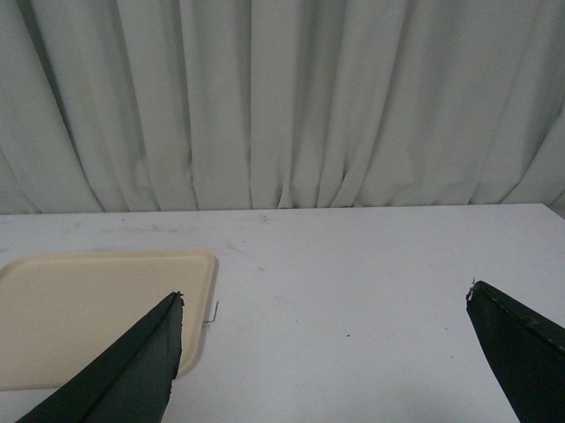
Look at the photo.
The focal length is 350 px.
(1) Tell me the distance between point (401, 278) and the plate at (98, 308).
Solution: Approx. 16.3in.
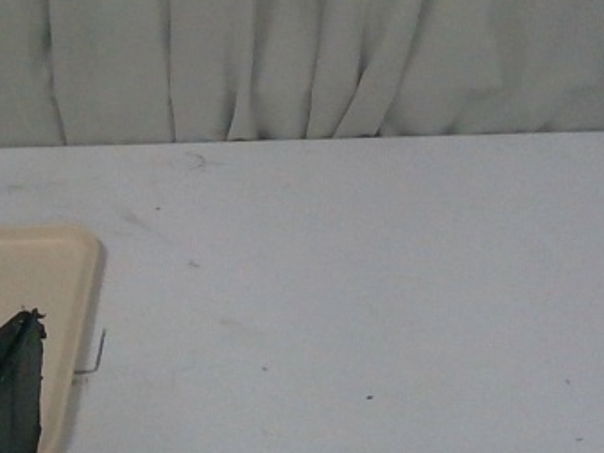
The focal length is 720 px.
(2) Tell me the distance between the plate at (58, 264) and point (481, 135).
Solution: Approx. 16.1in.
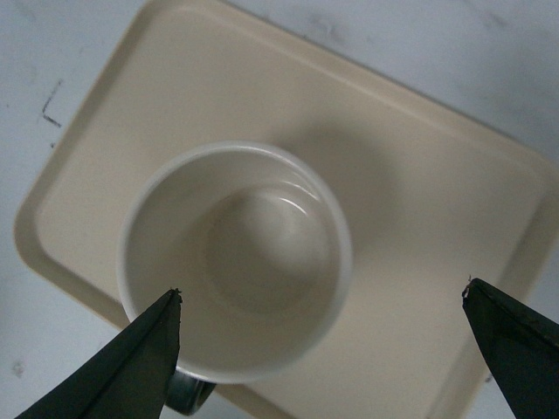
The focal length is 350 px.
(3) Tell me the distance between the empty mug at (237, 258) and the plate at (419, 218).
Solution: Approx. 4.5in.
